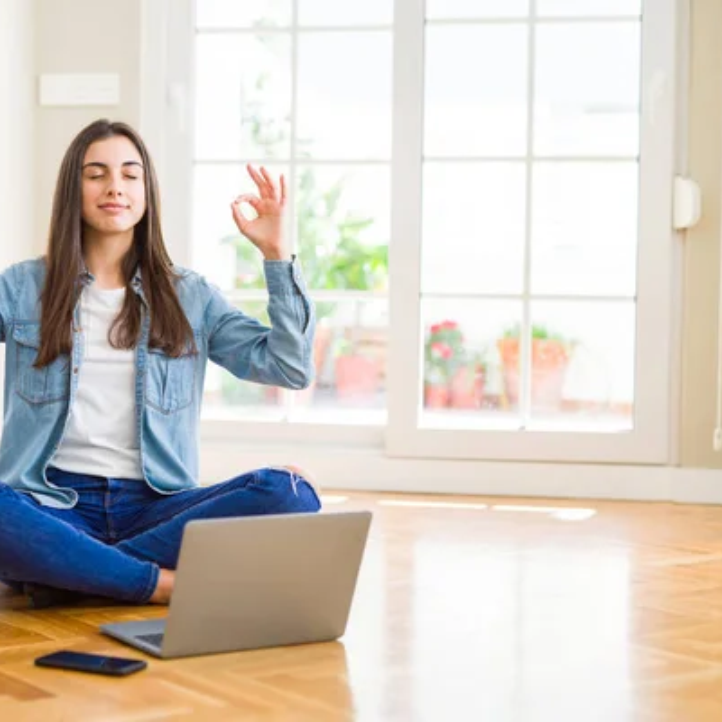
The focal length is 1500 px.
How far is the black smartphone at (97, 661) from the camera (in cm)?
224.0
